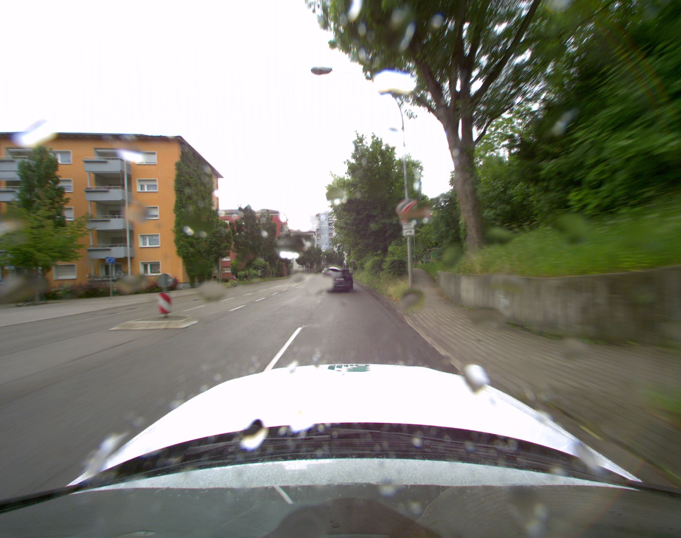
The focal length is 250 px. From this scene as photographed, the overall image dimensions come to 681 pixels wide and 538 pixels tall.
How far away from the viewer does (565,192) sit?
8283 millimetres

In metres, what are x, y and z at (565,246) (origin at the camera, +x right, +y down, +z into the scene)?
(4.35, -0.42, 5.04)

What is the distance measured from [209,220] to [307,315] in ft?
98.1

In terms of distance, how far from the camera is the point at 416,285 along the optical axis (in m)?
13.4

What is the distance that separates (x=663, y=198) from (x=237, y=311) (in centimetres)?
1153

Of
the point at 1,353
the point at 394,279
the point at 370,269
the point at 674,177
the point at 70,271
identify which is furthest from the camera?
the point at 70,271

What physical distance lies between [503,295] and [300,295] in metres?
11.0

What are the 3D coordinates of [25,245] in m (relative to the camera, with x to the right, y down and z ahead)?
(-19.93, -1.36, 15.89)

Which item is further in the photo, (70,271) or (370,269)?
(70,271)

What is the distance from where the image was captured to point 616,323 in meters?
4.14

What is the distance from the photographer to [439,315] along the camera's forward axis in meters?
7.14

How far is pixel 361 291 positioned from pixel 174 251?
827 inches

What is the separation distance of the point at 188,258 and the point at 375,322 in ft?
86.4

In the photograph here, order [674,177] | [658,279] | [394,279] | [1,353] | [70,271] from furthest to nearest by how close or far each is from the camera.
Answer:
1. [70,271]
2. [394,279]
3. [674,177]
4. [1,353]
5. [658,279]

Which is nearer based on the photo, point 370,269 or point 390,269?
point 390,269

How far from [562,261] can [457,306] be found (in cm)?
367

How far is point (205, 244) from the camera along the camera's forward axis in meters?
26.4

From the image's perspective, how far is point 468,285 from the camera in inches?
314

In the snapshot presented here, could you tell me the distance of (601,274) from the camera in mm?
4228

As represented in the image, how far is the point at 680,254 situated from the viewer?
3.84 metres

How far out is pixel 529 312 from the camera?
532cm

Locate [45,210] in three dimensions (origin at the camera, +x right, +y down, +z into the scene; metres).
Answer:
(-21.61, -4.03, 18.36)
